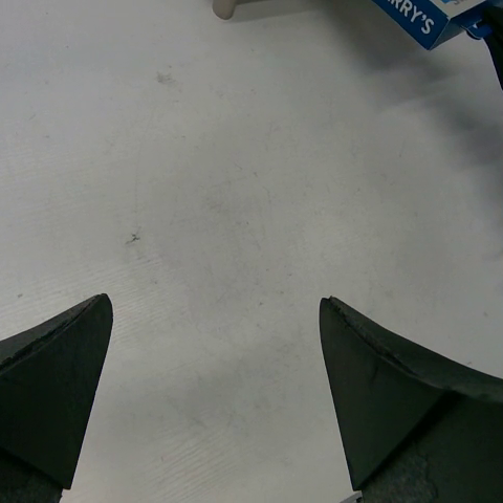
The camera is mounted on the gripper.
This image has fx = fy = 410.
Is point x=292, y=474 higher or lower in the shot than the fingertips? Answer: Lower
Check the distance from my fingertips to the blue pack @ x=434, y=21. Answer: Approximately 355 mm
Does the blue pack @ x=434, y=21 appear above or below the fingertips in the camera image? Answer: Above
